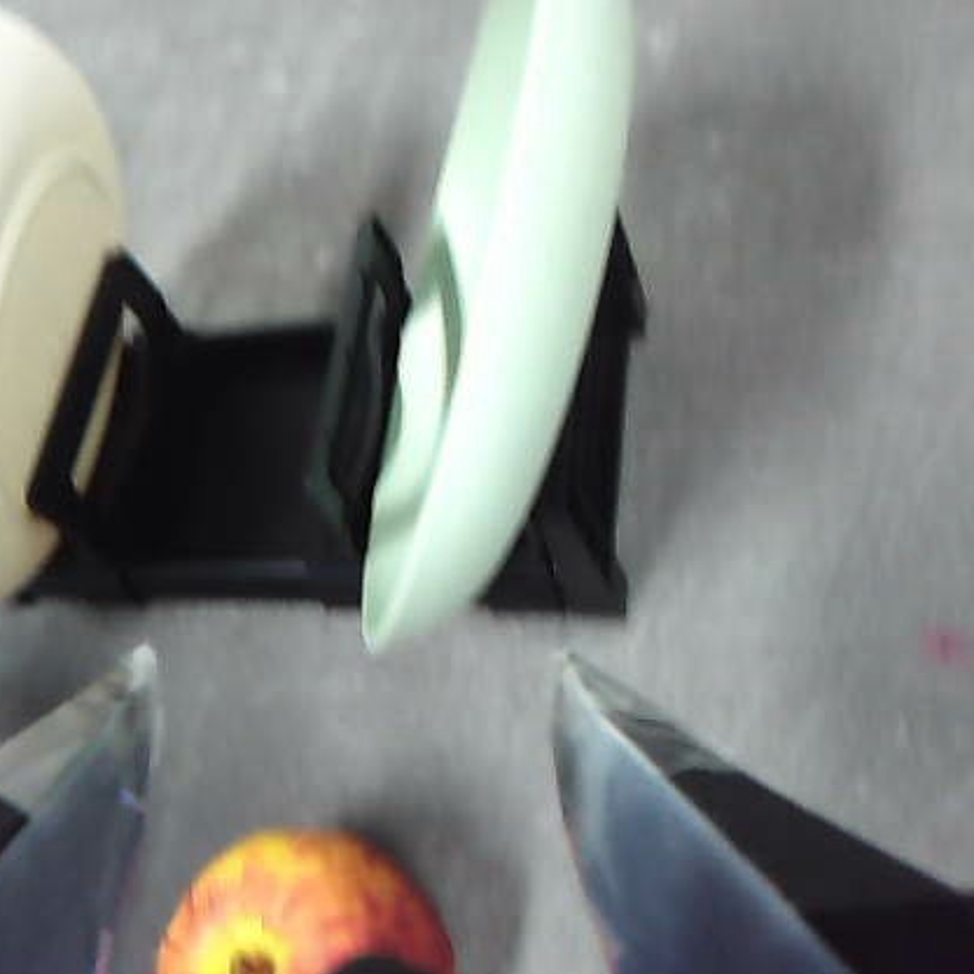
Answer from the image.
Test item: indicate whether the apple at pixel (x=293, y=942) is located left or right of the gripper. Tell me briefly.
My answer: left.
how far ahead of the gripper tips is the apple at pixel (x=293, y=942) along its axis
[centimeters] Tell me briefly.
7.9 centimeters in the pointing direction.
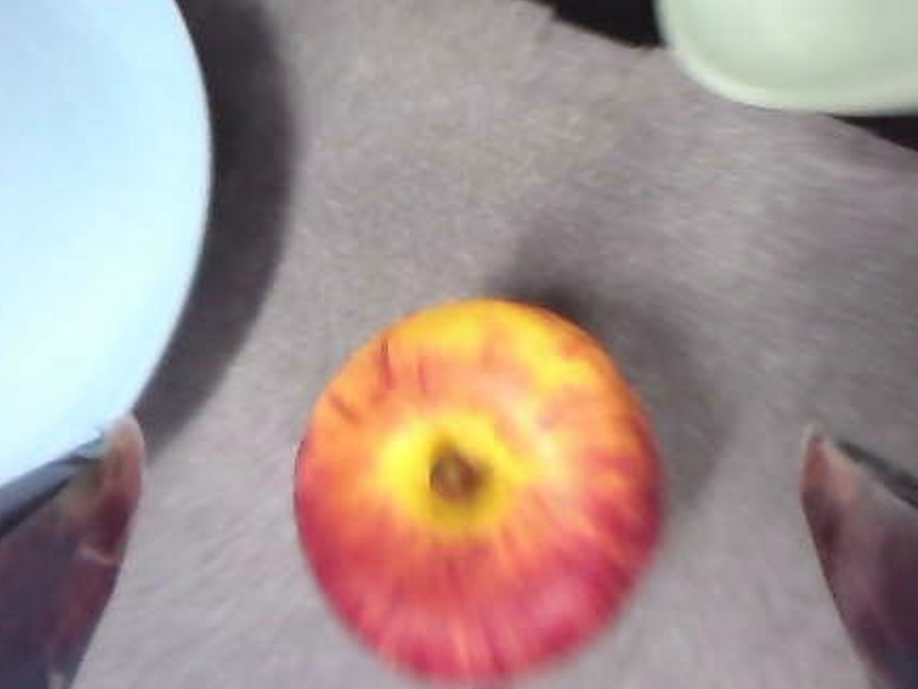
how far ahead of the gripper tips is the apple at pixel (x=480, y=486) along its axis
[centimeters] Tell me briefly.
2.6 centimeters in the pointing direction.
